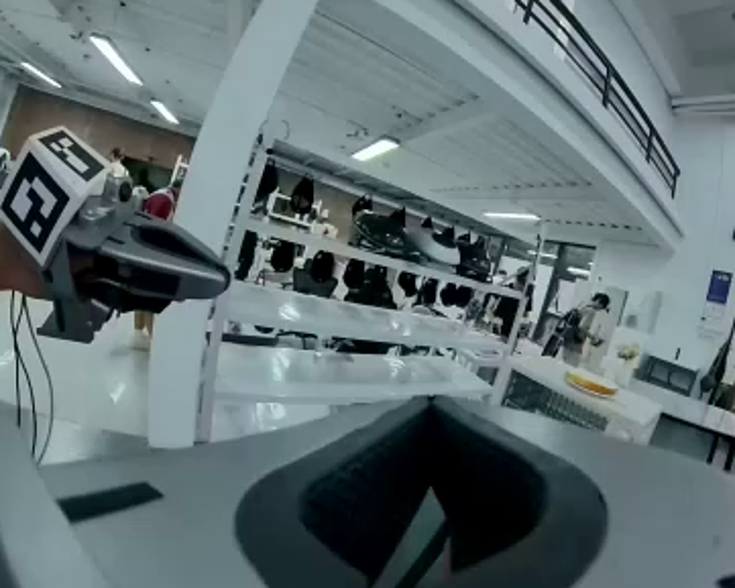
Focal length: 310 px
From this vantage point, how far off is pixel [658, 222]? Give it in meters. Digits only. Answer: 2.59
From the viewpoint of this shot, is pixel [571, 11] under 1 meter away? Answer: no
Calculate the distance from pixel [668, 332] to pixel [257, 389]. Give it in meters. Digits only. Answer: 4.89
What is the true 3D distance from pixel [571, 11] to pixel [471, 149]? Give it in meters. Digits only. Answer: 1.81
